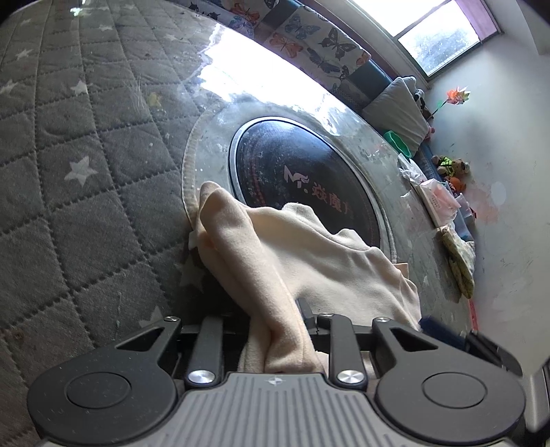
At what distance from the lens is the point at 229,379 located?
0.06 meters

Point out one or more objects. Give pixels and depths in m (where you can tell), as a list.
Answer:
- soft cream fleece garment [309,261]: 0.195 m
- round black glass disc [303,179]
- tabletop [69,206]: 0.121 m

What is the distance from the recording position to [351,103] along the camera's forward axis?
162.4 cm

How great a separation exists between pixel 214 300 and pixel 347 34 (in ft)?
7.16

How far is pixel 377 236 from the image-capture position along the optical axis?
335 mm

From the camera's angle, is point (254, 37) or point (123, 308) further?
point (254, 37)

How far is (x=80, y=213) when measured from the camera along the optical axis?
0.410ft

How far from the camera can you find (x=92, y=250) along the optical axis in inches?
4.87

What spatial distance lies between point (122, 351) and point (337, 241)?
0.18 metres

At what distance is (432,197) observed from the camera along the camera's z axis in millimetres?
543

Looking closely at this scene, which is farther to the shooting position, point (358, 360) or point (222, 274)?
point (222, 274)

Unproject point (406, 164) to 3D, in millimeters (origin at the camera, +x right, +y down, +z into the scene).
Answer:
(338, -202, 577)

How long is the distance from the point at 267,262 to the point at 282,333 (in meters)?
0.04

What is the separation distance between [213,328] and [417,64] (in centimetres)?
306.4

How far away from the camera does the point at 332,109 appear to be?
1.442 feet

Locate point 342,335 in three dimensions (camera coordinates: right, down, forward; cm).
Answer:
(2.4, 3.3, 8.6)

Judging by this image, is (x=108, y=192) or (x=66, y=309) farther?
(x=108, y=192)

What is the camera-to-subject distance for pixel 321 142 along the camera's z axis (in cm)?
34.9
